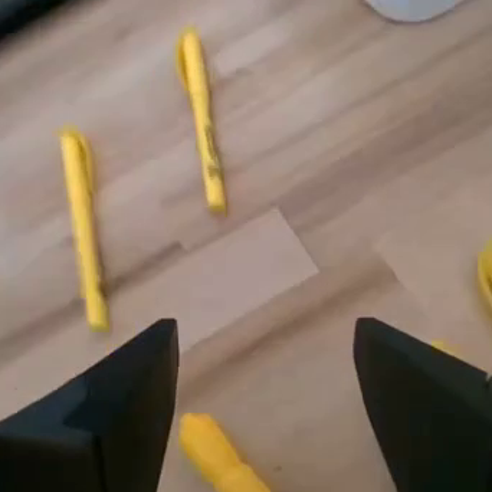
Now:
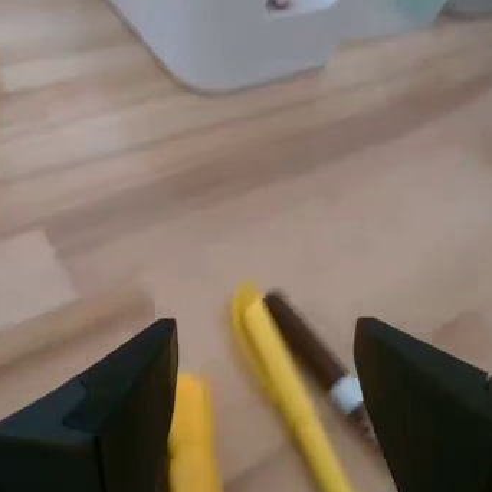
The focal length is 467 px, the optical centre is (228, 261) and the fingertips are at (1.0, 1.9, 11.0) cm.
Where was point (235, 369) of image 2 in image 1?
[490, 333]
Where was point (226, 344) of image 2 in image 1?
[476, 308]
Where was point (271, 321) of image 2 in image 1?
out of view
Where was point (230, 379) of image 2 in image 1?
[483, 344]
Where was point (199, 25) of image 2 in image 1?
out of view
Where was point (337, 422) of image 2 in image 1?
out of view
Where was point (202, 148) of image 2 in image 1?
[423, 89]
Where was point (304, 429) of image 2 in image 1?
out of view
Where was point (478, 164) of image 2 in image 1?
out of view
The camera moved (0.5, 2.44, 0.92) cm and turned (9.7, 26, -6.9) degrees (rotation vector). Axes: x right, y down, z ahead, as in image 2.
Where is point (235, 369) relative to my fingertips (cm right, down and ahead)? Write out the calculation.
Match in image 1: (490, 333)
Lens distortion: small
With the camera's turn undone = (490, 333) rotated by (-9.7, -26, 6.9) degrees = (246, 420)
Disparity in y = 420 − 369 = 51 px
Pixels from centre = 420 − 261 = 159 px
Depth = (focal length × move down − pixels from centre × move ahead) / disparity = (467 × 2.44 − 159 × 0.92) / 51 = (1139.48 − 146.28) / 51 = 993.2 / 51 = 19.5 cm
Right of the camera = (x − centre x) × depth / focal length = (235 − 228) × 19.5 / 467 = 0.3 cm
Down from the camera = (y − centre y) × depth / focal length = (369 − 261) × 19.5 / 467 = 4.5 cm
From the fingertips = (right, down, depth) − fingertips = (0.3, 4.5, 19.5) − (1.0, 1.9, 11.0) = (-0.7, 2.6, 8.5) cm
If I closed now, would that point be between the fingertips? no
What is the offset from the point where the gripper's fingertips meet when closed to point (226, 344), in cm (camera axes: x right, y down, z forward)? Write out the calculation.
Match in image 1: (476, 308)
Lens distortion: small
With the camera's turn undone = (476, 308) rotated by (-9.7, -26, 6.9) degrees = (237, 396)
Disparity in y = 396 − 344 = 52 px
Pixels from centre = 396 − 261 = 135 px
Depth = (focal length × move down − pixels from centre × move ahead) / disparity = (467 × 2.44 − 135 × 0.92) / 52 = (1139.48 − 124.2) / 52 = 1015.28 / 52 = 19.5 cm
Right of the camera = (x − centre x) × depth / focal length = (226 − 228) × 19.5 / 467 = -0.1 cm
Down from the camera = (y − centre y) × depth / focal length = (344 − 261) × 19.5 / 467 = 3.5 cm
From the fingertips = (right, down, depth) − fingertips = (-0.1, 3.5, 19.5) − (1.0, 1.9, 11.0) = (-1.1, 1.6, 8.5) cm
If I closed now, would that point be between the fingertips? no
